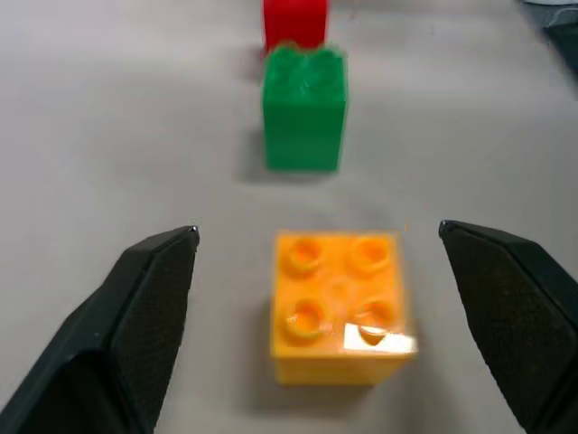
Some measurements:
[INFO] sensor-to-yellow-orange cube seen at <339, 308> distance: 8.6 cm.
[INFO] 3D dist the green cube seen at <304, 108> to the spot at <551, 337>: 9.8 cm.
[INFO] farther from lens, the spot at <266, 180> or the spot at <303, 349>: The spot at <266, 180>.
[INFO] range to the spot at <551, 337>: 6.0 cm.
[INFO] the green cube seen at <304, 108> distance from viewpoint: 12.8 cm.
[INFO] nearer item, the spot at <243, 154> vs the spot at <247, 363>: The spot at <247, 363>.
